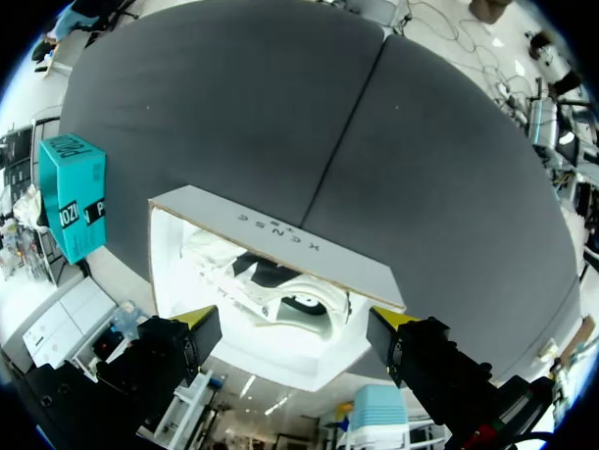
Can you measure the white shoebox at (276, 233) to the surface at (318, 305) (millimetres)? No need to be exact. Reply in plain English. Between the white shoebox at (276, 233) and the surface at (318, 305), the distance is 131 millimetres.
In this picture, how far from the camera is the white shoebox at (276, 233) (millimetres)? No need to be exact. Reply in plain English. Relative to the camera, the white shoebox at (276, 233) sits at a depth of 278 millimetres.
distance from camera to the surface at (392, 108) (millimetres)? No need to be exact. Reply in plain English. The camera sees the surface at (392, 108) at a depth of 239 millimetres.
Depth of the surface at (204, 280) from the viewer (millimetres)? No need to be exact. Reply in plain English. The z-distance from the camera to the surface at (204, 280) is 289 millimetres.
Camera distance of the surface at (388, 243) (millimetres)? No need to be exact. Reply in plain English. Measured from the camera, the surface at (388, 243) is 306 millimetres away.
